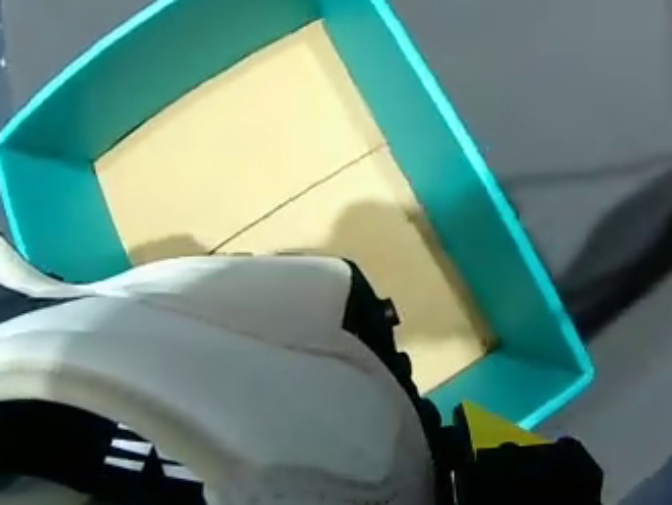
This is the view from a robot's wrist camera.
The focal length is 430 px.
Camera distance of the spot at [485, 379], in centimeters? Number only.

33.2

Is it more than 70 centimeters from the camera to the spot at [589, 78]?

No.

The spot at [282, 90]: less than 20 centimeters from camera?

No.

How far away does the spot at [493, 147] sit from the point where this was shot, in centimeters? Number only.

37.7

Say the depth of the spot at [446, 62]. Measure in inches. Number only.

14.9

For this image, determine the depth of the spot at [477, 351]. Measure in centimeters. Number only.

37.5

